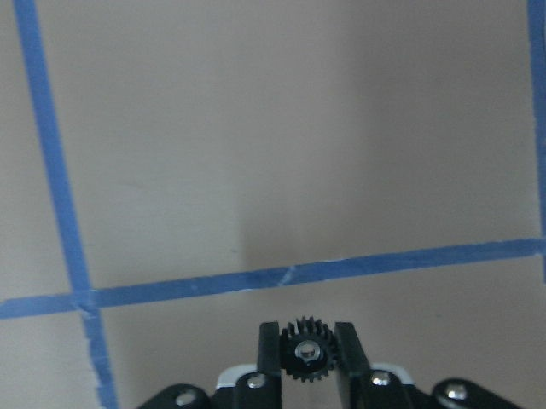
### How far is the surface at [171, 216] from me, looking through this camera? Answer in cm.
About 19.8 cm from the camera.

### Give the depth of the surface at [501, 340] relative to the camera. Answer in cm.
21.1 cm from the camera.

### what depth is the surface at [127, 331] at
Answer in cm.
It's 20.4 cm away.

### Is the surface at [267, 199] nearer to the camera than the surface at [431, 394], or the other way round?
The surface at [431, 394], by the look of it.

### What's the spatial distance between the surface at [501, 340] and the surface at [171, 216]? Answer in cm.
Best guess: 18.6 cm.

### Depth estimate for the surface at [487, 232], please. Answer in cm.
Roughly 20.5 cm from the viewpoint.

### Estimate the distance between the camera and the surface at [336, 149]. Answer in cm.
The surface at [336, 149] sits about 19.8 cm away.

